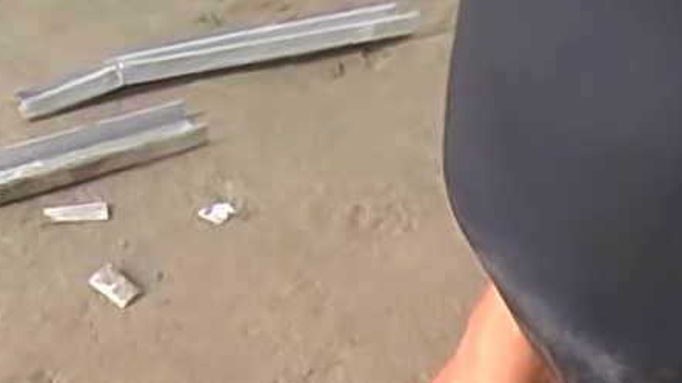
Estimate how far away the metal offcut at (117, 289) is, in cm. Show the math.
Opposite edges: (96, 270), (133, 302)
Real span ≈ 3.4 cm
Span in the image = sqrt((133 - 96)^2 + (302 - 270)^2) = 49 px
Focal length ≈ 1010 px
Distance from the camera = focal length * real span / span in the image = 1010 * 3.4 / 49 = 70.1 cm
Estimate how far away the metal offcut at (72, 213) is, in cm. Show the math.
Opposite edges: (43, 215), (110, 210)
Real span ≈ 5.1 cm
Span in the image = sqrt((110 - 43)^2 + (215 - 210)^2) = 67 px
Distance from the camera = focal length * real span / span in the image = 1010 * 5.1 / 67 = 76.9 cm
